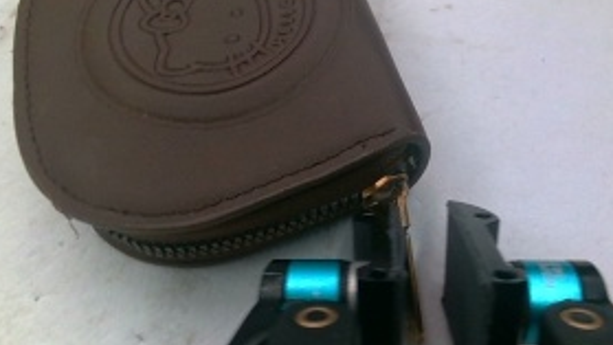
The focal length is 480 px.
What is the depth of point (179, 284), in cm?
11.4
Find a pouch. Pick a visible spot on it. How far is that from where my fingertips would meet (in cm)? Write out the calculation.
Where the fingertips would meet: at (421, 271), depth ≈ 11.4 cm
Pouch: at (216, 117), depth ≈ 10.2 cm
Ahead = object depth − fingertip depth = 10.2 − 11.4 = -1.2 cm
Right of the fingertips ≈ -4.5 cm
Down from the fingertips ≈ -3.4 cm
Total distance = √(ahead² + right² + down²) = √((-1.2)² + (-4.5)² + (-3.4)²) = 5.8 cm
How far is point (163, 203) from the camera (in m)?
0.094
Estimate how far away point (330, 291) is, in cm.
7.9
